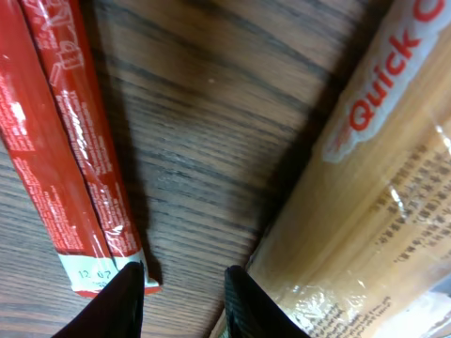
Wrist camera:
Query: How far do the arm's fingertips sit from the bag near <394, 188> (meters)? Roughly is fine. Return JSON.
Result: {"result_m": 0.06}
